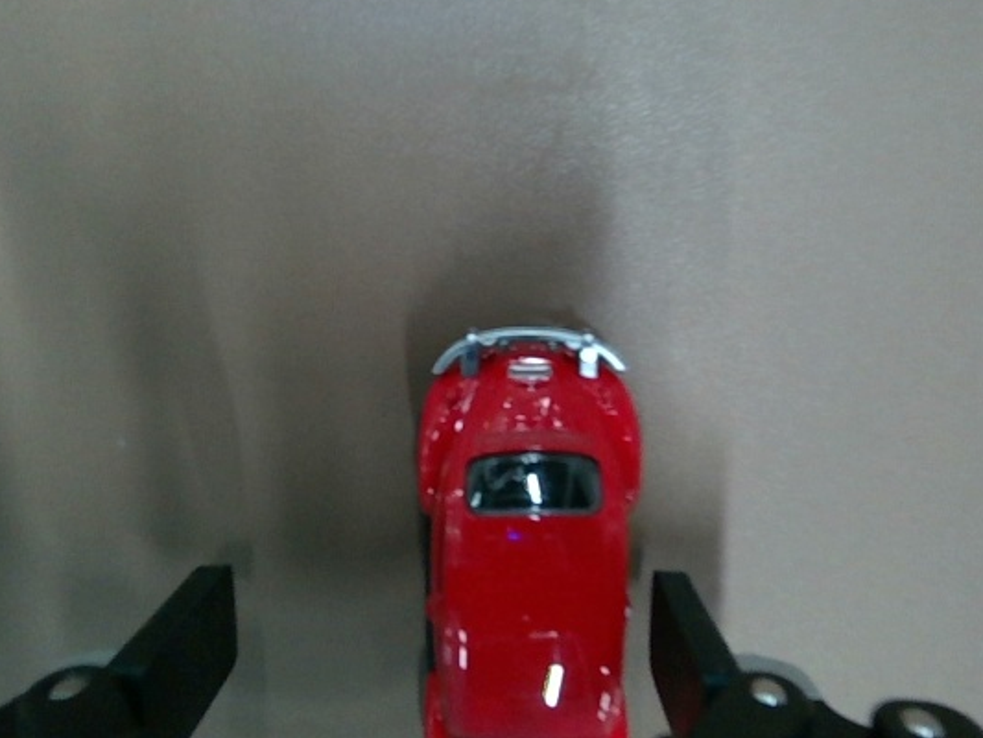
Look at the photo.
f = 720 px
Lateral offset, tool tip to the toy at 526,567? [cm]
right: 1.6 centimeters
